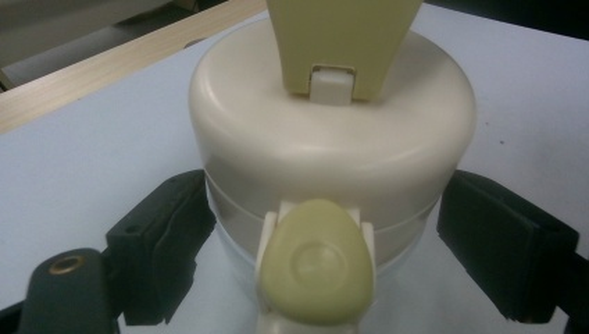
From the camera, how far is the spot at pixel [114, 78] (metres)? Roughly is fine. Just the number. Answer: 0.32
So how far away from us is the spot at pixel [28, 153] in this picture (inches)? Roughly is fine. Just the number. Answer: 8
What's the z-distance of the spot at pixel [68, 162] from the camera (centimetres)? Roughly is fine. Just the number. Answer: 21
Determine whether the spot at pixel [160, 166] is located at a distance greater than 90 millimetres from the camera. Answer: Yes
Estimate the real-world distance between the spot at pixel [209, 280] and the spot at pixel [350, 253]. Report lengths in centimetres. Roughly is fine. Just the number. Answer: 13
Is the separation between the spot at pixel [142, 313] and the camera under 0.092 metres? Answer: Yes
